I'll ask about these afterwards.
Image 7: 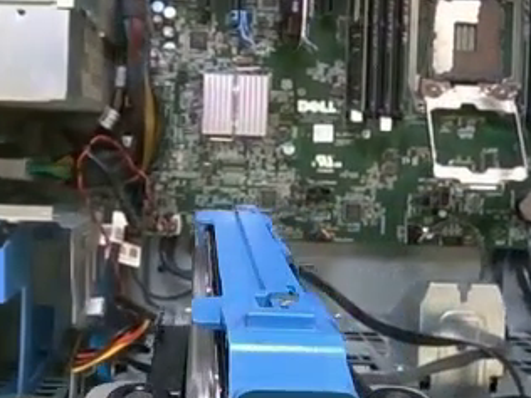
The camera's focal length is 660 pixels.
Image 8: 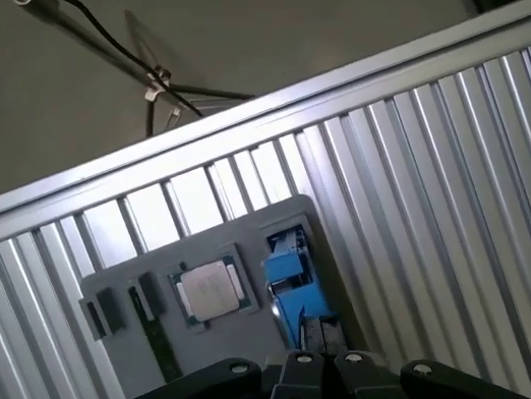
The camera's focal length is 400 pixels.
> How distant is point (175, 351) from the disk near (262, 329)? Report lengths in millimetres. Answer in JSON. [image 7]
{"result_mm": 24}
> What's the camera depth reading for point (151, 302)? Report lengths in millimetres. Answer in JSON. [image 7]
{"result_mm": 473}
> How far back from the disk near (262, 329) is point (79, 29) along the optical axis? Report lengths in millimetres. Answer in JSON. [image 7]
{"result_mm": 216}
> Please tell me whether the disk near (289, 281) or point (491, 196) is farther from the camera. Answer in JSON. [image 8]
{"result": "point (491, 196)"}
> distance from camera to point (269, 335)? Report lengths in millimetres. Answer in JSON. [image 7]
{"result_mm": 104}
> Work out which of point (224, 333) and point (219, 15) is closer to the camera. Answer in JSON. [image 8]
{"result": "point (224, 333)"}
